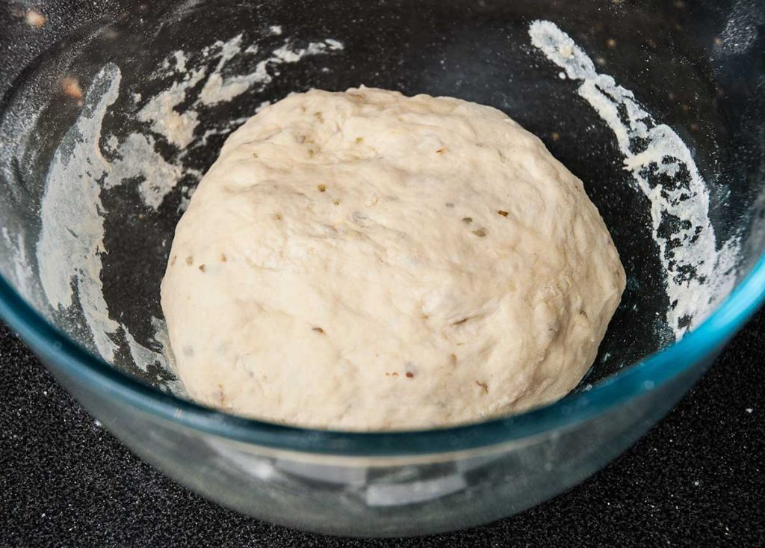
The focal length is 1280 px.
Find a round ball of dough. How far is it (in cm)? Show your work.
Location: (387, 268)
Opposite edges: (165, 276), (620, 264)
Span in the image = sqrt((620 - 165)^2 + (276 - 264)^2) = 455 px
Real span: about 14.0 cm
Distance from the camera = focal length * real span / span in the image = 1280 * 14.0 / 455 = 39.4 cm
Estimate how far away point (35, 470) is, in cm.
42.5
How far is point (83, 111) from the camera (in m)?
0.420
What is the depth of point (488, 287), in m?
0.387
